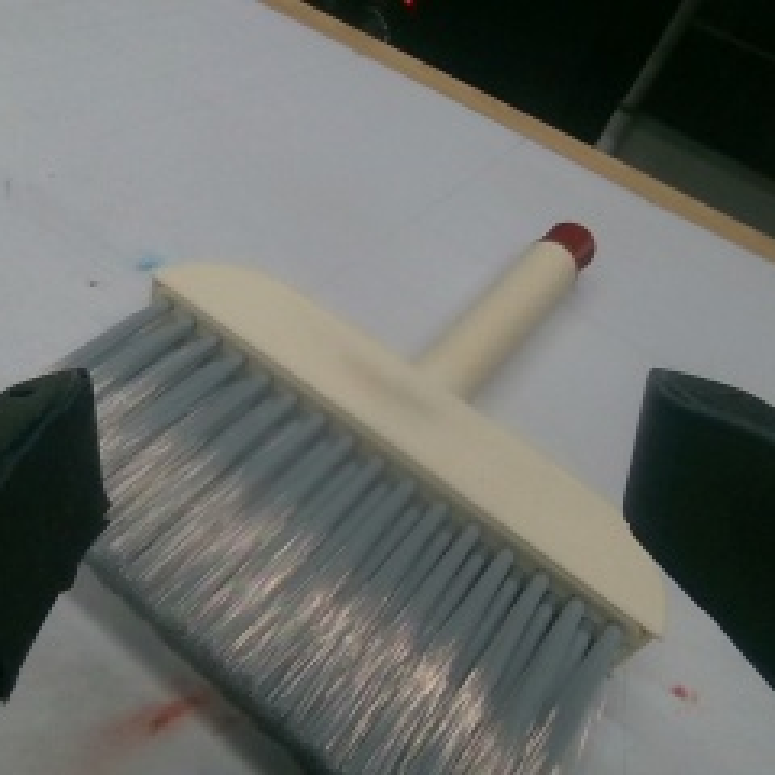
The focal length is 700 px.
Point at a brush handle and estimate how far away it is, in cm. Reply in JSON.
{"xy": [492, 327], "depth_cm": 25.8}
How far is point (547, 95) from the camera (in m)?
1.69
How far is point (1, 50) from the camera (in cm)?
32.7
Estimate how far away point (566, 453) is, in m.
0.23
